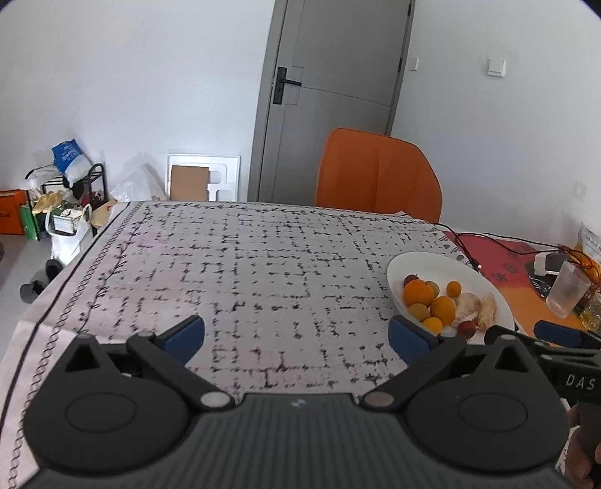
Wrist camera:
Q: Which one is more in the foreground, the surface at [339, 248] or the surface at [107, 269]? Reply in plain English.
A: The surface at [107, 269] is the nearer one.
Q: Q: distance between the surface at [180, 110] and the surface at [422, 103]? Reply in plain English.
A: Best guess: 1.4 m.
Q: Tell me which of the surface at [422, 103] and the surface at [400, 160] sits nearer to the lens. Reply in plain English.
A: Closer: the surface at [400, 160]
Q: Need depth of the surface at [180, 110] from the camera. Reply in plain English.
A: Estimated at 1.4 m.
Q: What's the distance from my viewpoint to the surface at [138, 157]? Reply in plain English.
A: Roughly 1.5 m from the viewpoint.
